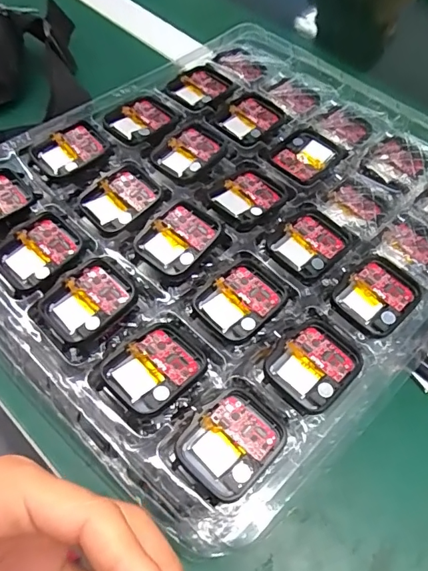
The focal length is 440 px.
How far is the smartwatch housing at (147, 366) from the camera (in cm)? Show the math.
Edge pixels: (121, 402), (184, 341)
True size ≈ 4.1 cm
Size in pixels = √((184 - 121)² + (402 - 341)²) = 88 px
Distance from the camera = focal length × true size / size in pixels = 440 × 4.1 / 88 = 20.5 cm
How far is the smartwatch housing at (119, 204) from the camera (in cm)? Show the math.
Edge pixels: (92, 222), (145, 177)
True size ≈ 4.1 cm
Size in pixels = √((145 - 92)² + (222 - 177)²) = 70 px
Distance from the camera = focal length × true size / size in pixels = 440 × 4.1 / 70 = 25.8 cm
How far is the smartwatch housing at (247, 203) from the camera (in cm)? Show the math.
Edge pixels: (224, 219), (268, 179)
True size ≈ 3.5 cm
Size in pixels = √((268 - 224)² + (219 - 179)²) = 59 px
Distance from the camera = focal length × true size / size in pixels = 440 × 3.5 / 59 = 26.1 cm
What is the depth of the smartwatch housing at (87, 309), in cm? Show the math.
Edge pixels: (53, 333), (121, 274)
True size ≈ 4.6 cm
Size in pixels = √((121 - 53)² + (333 - 274)²) = 90 px
Distance from the camera = focal length × true size / size in pixels = 440 × 4.6 / 90 = 22.5 cm
